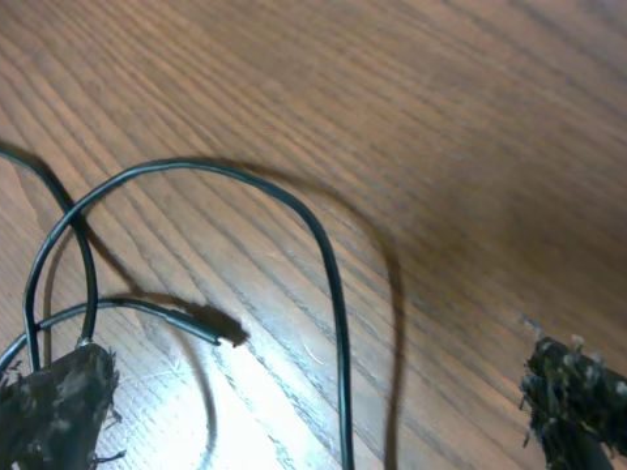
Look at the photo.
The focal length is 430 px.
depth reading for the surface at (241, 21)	205 mm
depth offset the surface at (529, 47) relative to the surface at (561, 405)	82 mm
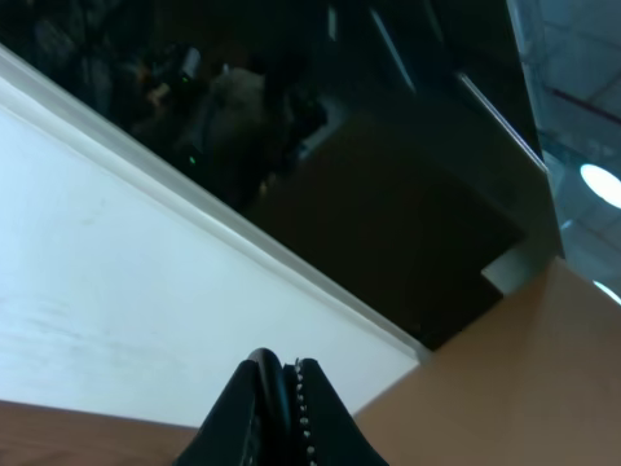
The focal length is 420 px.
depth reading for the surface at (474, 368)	1013 mm
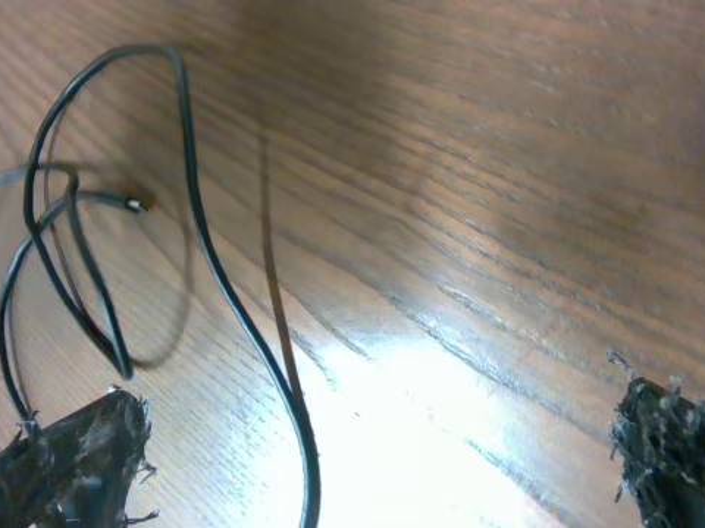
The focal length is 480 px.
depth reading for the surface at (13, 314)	309 mm
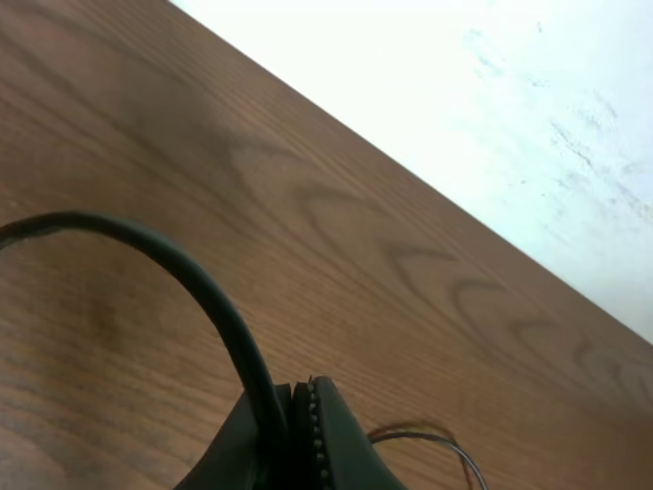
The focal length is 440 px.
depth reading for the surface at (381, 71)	385 mm
